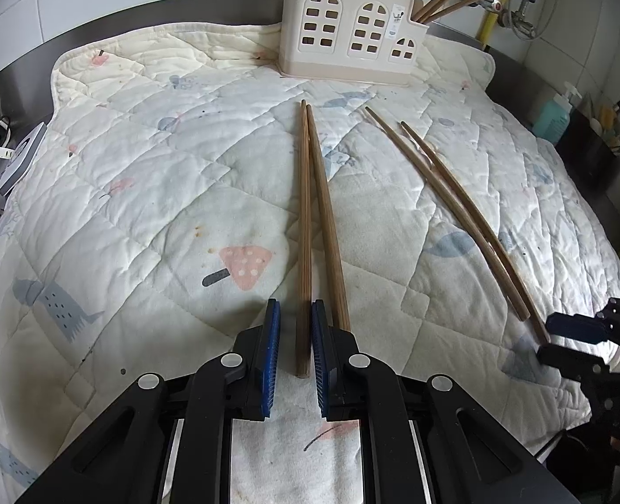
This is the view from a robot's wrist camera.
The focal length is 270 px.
Between point (156, 36) and point (86, 307), the lens is nearest to point (86, 307).
Of point (373, 372) and point (261, 116), the more distant from the viewpoint is point (261, 116).
The camera is separated from point (74, 164) by 160 mm.
From the lens, point (259, 418) is about 67 mm away.
In camera coordinates, point (239, 15) has a depth of 242 mm.
